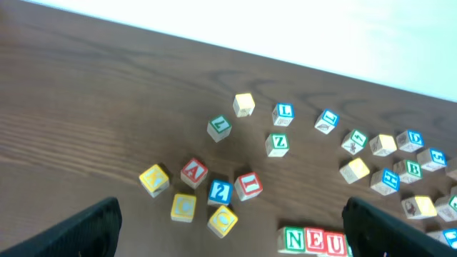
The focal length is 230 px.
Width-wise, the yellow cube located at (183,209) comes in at 2.9 centimetres.
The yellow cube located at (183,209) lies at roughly 31.1 centimetres from the camera.
